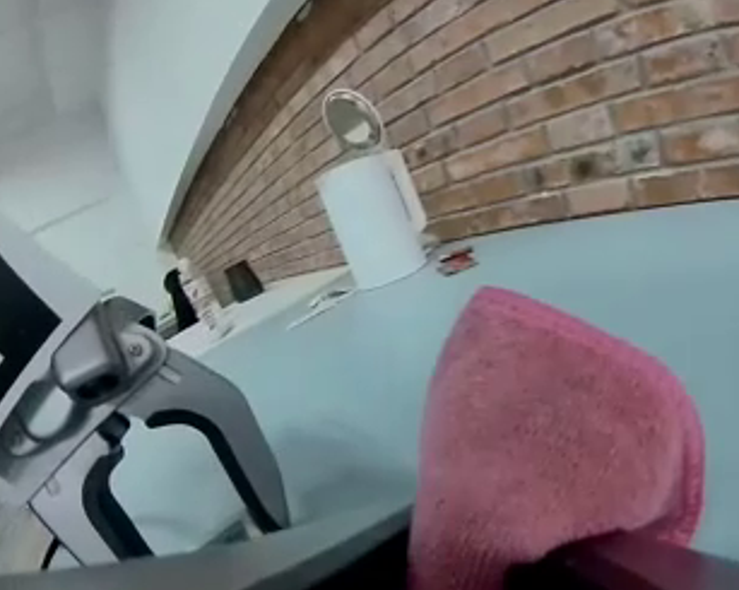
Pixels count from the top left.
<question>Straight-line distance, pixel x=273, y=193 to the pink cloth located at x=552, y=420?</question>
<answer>1.416 meters</answer>
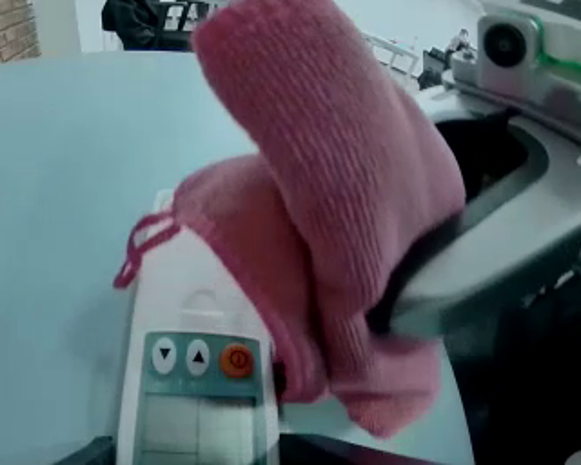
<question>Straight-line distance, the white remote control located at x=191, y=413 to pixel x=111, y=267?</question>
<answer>0.086 meters</answer>
